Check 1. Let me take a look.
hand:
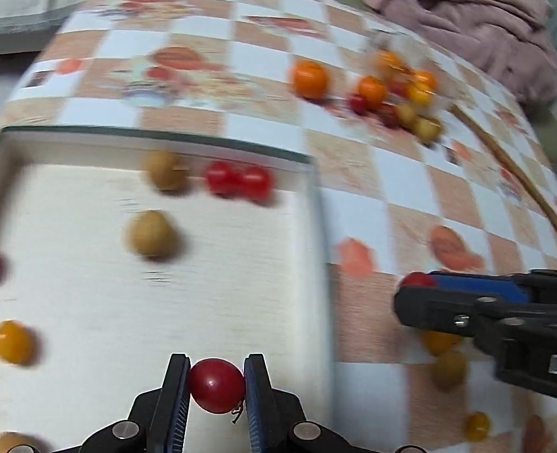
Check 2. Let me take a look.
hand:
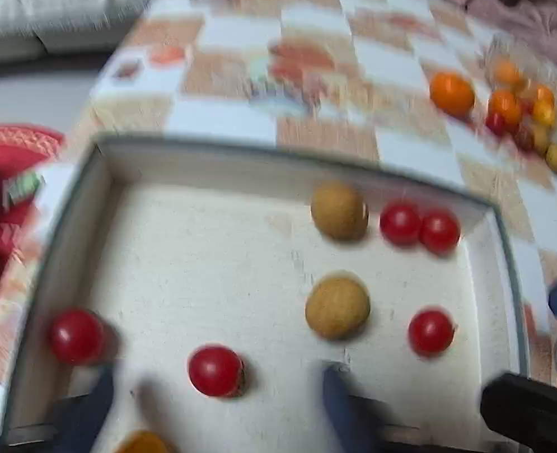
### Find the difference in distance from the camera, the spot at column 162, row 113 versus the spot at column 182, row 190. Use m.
The spot at column 162, row 113 is farther by 0.032 m.

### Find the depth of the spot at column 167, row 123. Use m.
Estimated at 0.195 m.

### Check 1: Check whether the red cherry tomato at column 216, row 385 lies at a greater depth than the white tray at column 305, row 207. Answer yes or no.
no

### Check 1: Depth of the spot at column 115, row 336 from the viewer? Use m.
The spot at column 115, row 336 sits about 0.155 m away.

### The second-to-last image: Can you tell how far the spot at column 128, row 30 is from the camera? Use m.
0.307 m.

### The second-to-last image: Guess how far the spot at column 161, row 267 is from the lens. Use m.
It's about 0.183 m away.

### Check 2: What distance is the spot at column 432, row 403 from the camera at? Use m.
Roughly 0.134 m from the viewpoint.

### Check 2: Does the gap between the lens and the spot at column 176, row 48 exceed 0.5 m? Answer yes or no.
no

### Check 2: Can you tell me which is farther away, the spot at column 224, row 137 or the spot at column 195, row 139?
The spot at column 224, row 137 is farther.

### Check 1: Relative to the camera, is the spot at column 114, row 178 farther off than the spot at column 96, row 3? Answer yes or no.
no

